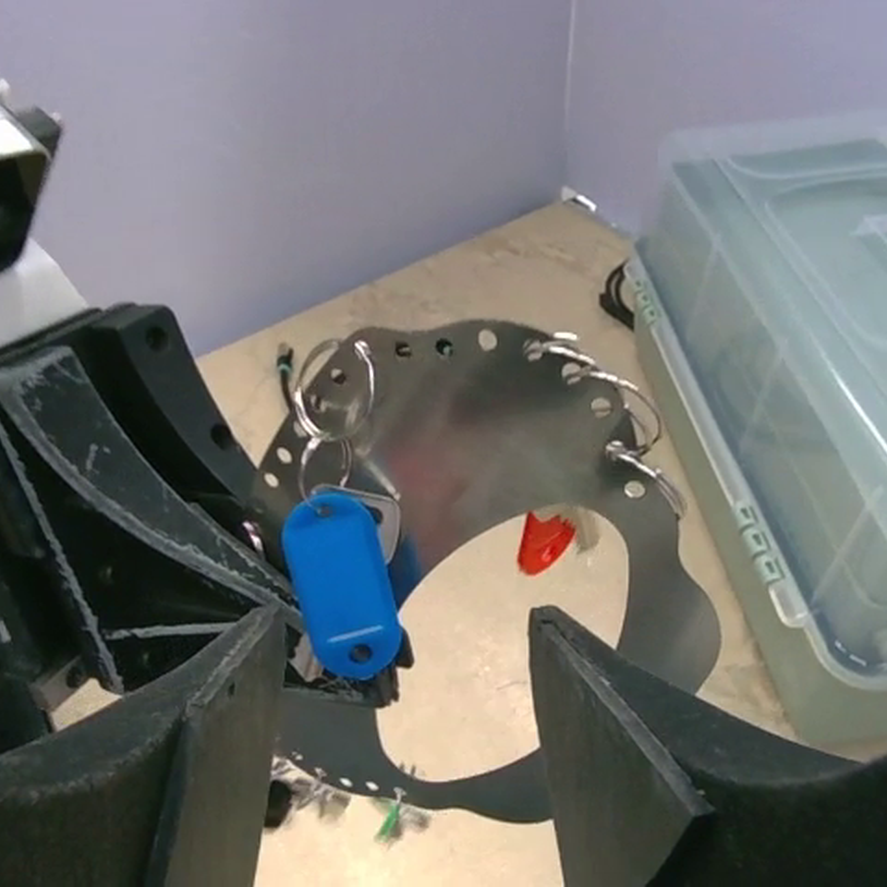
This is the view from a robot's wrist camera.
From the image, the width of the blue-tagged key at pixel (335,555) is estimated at 22 millimeters.
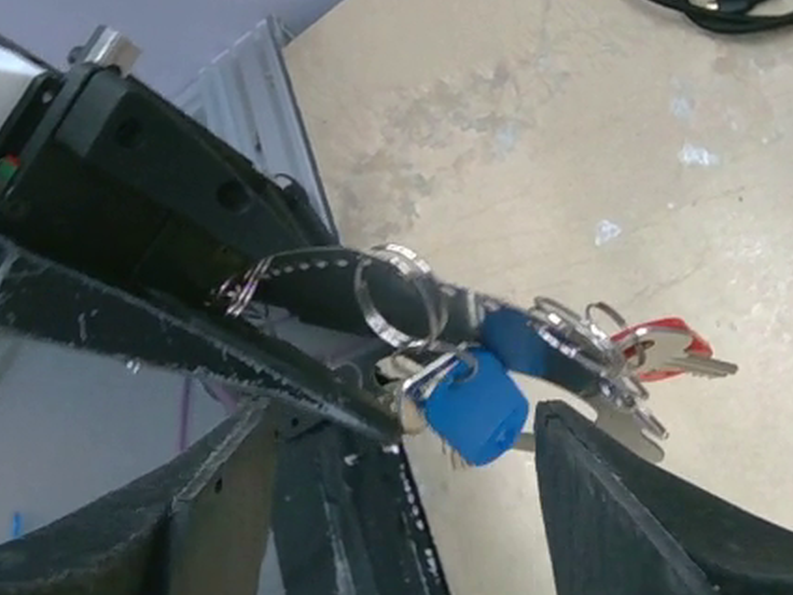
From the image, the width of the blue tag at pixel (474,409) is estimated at 21 millimeters.
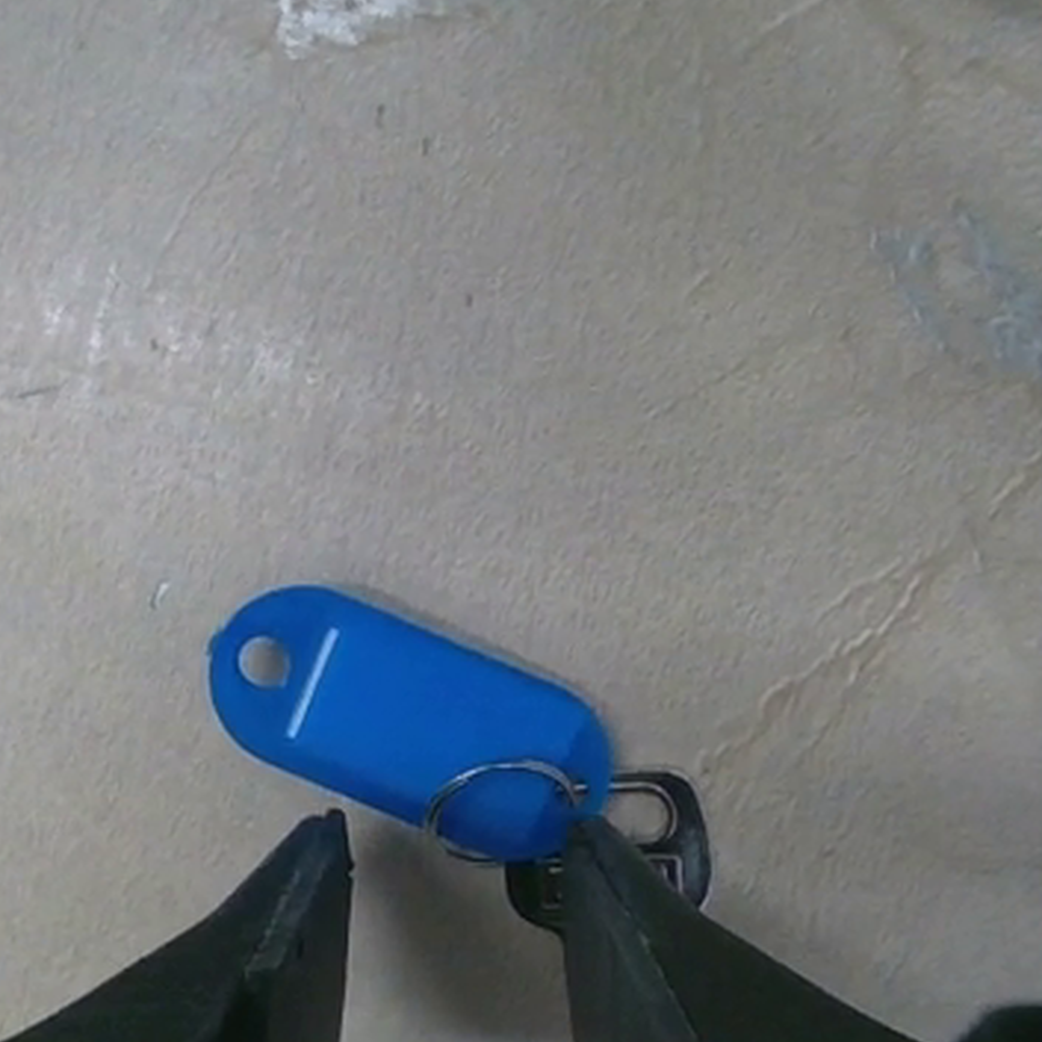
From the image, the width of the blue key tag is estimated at 22 millimeters.
